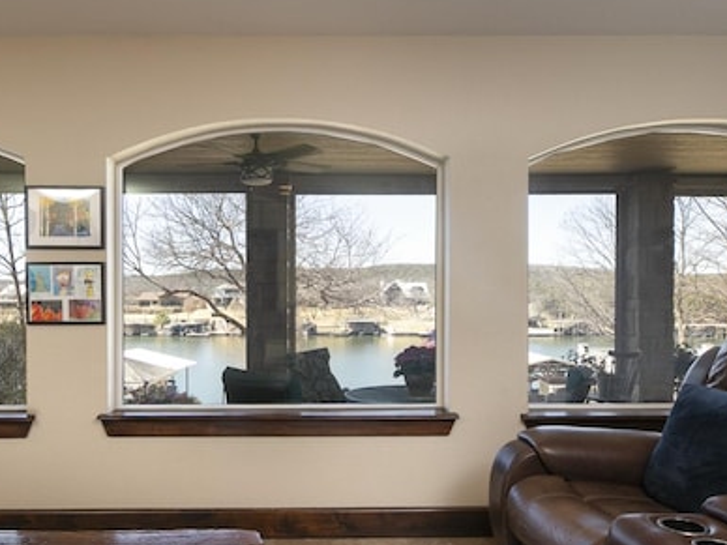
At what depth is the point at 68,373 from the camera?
288 cm

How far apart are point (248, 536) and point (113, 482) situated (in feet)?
5.70

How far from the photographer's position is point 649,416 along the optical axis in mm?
3363

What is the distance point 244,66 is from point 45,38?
1065 mm

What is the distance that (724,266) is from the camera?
12.3 ft

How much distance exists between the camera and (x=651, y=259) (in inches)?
145

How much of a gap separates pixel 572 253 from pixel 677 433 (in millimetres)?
1363

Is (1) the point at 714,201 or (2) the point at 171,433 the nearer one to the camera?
(2) the point at 171,433

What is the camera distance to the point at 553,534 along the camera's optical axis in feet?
6.77

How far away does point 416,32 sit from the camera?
3.22m

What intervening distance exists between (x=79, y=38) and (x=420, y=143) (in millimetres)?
1903

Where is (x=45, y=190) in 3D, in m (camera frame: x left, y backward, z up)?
(1.70, -2.92, 0.44)

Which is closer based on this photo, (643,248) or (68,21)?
(68,21)

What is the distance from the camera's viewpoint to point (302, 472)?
3060mm

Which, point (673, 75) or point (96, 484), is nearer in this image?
point (96, 484)

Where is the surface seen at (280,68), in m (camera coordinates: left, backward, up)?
(0.46, -3.16, 1.08)

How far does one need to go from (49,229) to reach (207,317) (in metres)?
0.97

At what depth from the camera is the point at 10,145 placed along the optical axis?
2908 millimetres

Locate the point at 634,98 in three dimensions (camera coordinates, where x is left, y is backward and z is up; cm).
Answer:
(-140, -345, 91)

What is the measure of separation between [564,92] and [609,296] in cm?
118

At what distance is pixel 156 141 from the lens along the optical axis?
3072 millimetres
